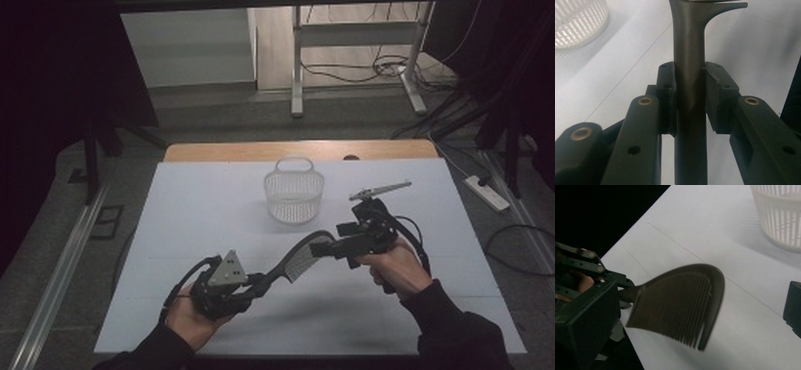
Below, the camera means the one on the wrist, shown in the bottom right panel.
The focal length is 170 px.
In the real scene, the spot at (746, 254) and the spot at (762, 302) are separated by 3.3 in, point to point.
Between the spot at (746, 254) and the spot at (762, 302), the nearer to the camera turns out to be the spot at (762, 302).
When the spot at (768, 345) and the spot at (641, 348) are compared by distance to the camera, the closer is the spot at (768, 345).
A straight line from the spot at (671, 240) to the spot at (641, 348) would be 9.2 in long.
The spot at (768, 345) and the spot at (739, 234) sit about 7.4 in from each other.
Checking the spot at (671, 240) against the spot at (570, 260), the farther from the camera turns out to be the spot at (671, 240).
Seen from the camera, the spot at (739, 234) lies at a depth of 11.7 in.
